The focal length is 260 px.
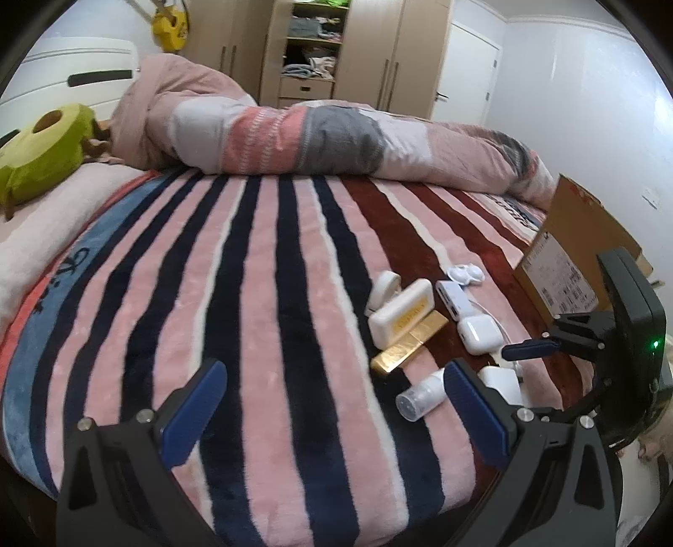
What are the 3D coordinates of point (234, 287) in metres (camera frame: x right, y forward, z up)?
(-0.103, 0.249, -0.001)

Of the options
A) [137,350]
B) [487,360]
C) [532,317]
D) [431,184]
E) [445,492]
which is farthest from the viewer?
[431,184]

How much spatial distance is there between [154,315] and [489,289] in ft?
1.293

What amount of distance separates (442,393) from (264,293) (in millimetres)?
186

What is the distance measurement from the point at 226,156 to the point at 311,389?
0.492 meters

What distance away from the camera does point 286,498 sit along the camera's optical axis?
0.123m

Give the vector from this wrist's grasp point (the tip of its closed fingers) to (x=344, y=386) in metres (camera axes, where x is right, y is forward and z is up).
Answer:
(0.007, 0.060, -0.044)

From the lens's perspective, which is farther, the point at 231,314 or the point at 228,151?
the point at 228,151

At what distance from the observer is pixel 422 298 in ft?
0.805

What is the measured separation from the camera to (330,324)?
0.232 metres

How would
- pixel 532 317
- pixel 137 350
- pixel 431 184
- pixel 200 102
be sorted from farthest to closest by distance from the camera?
pixel 431 184, pixel 200 102, pixel 532 317, pixel 137 350

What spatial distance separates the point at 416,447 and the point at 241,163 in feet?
1.841

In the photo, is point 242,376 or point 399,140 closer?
point 242,376

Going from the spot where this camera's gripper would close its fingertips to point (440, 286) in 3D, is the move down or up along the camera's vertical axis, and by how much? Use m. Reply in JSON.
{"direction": "up", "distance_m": 0.034}

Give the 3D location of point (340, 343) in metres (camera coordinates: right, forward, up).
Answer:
(0.004, 0.219, -0.050)

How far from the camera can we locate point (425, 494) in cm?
13.7

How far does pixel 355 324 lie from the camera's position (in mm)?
237

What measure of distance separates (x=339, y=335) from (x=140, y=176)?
22.19 inches

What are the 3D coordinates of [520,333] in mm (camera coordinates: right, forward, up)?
(224, 252, -59)

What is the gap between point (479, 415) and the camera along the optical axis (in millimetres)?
72

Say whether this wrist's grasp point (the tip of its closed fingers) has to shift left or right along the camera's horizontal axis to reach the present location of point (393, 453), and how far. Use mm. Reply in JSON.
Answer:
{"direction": "right", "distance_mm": 42}

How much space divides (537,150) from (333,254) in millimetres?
2624

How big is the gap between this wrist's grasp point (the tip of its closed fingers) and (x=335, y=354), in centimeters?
8.3

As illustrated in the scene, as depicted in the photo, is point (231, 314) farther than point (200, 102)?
No

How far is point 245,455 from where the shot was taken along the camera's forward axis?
0.457 ft

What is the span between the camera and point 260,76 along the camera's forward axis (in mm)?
1158

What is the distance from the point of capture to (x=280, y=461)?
14.1cm
